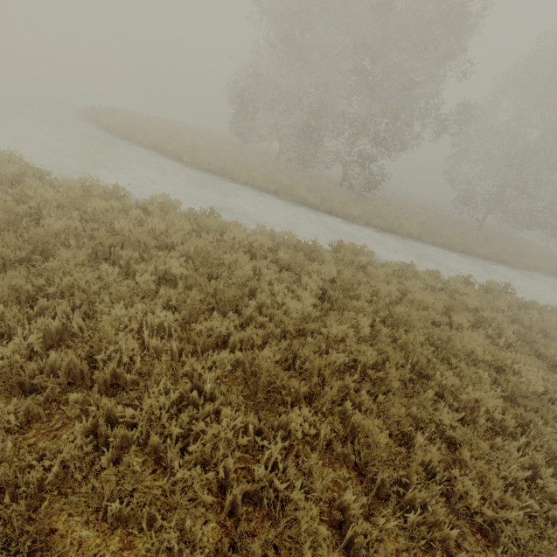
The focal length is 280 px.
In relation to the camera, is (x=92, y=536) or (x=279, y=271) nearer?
(x=92, y=536)

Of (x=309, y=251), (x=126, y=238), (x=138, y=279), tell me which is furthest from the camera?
(x=309, y=251)

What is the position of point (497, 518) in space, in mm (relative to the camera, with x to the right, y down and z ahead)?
(2476, 2702, 3164)

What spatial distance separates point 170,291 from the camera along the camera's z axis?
186 inches

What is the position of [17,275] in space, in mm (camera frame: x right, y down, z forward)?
(-3501, -36, 3755)

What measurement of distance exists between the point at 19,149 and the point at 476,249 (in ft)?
79.3

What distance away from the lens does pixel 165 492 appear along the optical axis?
105 inches

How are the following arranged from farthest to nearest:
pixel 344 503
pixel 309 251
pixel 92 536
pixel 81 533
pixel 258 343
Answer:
pixel 309 251
pixel 258 343
pixel 344 503
pixel 81 533
pixel 92 536

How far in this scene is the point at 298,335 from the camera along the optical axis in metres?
5.39

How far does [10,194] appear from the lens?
638 centimetres

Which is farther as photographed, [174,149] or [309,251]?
[174,149]

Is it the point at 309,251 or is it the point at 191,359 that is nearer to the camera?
the point at 191,359

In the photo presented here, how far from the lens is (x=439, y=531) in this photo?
2.91 meters

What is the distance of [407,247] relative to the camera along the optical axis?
584 inches

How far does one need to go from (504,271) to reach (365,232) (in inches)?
380

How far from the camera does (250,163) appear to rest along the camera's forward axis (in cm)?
2164

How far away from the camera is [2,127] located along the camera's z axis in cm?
1210

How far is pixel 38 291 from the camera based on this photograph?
384 cm

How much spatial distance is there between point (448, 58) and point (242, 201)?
1579 cm

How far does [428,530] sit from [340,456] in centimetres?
106

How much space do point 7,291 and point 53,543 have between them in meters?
2.85

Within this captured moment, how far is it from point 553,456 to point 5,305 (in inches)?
318
